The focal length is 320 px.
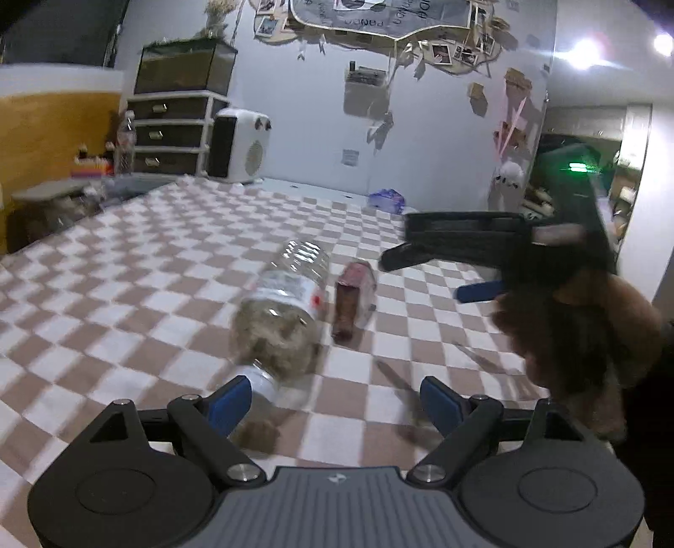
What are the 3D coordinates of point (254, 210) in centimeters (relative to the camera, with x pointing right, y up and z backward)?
(-17.4, 20.6, -63.1)

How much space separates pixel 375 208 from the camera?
81.4cm

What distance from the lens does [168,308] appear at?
280mm

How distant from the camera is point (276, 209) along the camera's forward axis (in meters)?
0.674

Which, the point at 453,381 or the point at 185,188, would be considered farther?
the point at 185,188

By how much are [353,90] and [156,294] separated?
3.205 feet

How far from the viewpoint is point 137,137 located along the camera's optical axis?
76.8cm

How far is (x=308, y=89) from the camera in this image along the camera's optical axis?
2.954 ft

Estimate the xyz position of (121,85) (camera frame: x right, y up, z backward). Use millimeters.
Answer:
(-898, 931, -829)

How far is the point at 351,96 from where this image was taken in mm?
905

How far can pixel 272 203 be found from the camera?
70.3cm

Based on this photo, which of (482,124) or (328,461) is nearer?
(328,461)

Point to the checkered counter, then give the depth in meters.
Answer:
(139, 270), 0.331 meters

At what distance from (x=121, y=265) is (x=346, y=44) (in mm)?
1021

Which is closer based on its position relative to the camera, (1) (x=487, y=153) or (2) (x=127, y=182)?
(2) (x=127, y=182)

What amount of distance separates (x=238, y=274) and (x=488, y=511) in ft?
1.210

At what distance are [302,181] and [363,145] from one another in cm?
25.5

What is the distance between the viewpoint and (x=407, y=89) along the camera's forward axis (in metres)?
0.877
